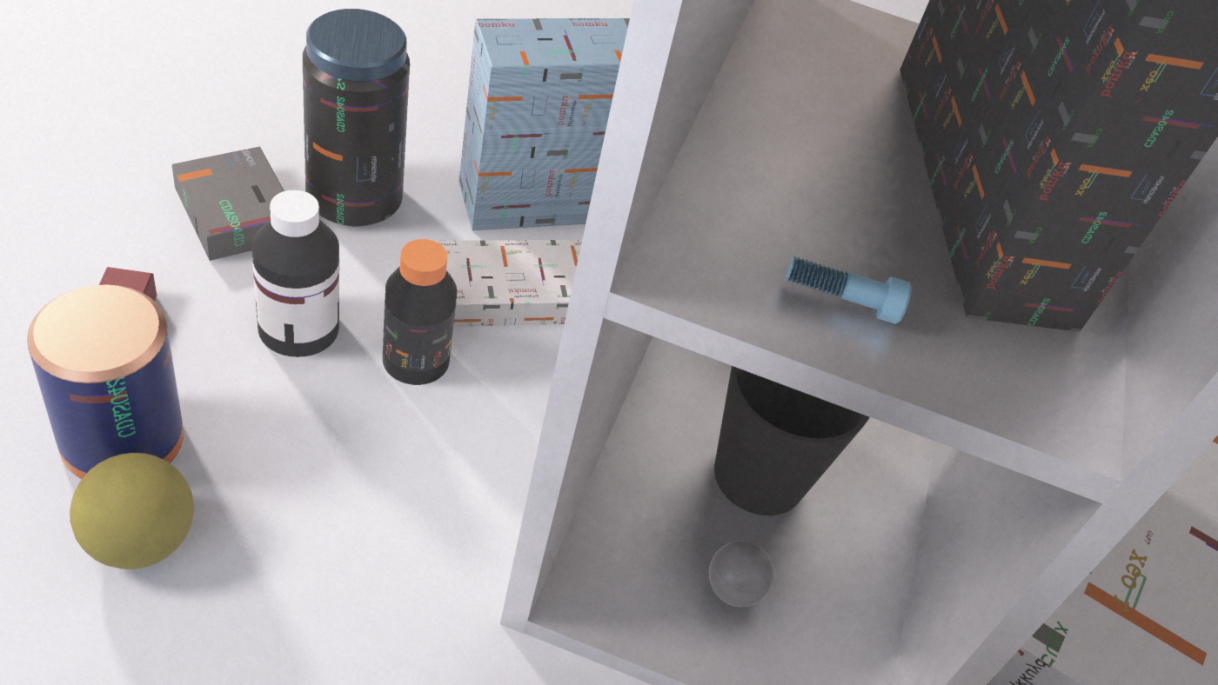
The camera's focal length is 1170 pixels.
farther from camera (the cup at (772, 455) vs pixel (676, 11)): The cup at (772, 455)
the bottle at (419, 315) distance from lens: 76.5 cm
pixel (76, 415) observed depth: 66.9 cm
direct distance the cup at (772, 455)–the ball at (741, 574): 7.4 cm
the ball at (741, 574) depth value: 70.0 cm
depth separation pixel (331, 655) to pixel (450, 105): 35.1 cm
pixel (293, 612) compared to pixel (360, 130), nearer: Pixel (293, 612)
